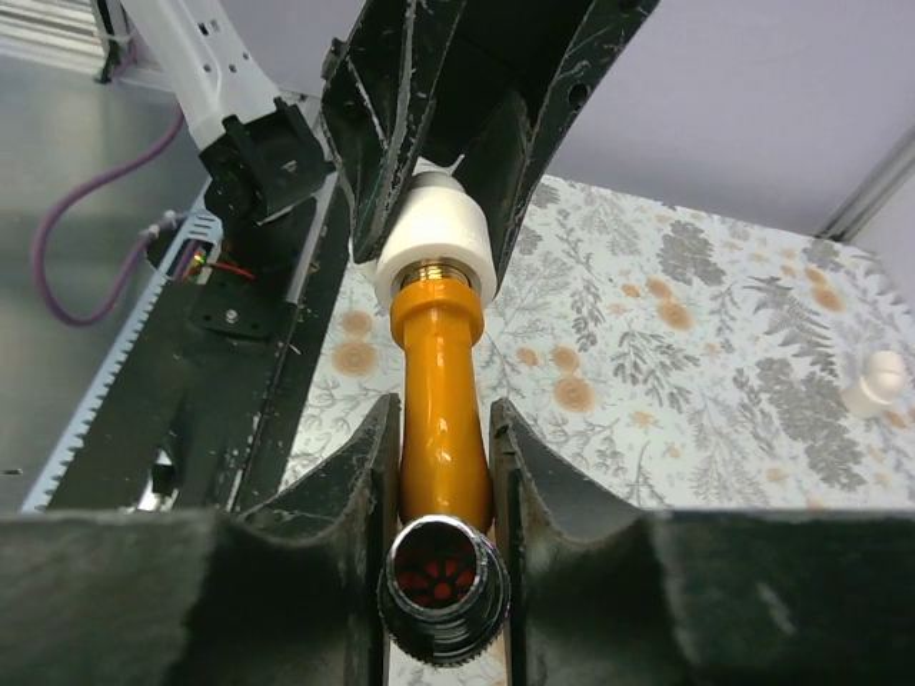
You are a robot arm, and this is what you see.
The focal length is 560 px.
What's the remaining forward stroke to the orange faucet? Report lengths in centimetres.
about 2.0 cm
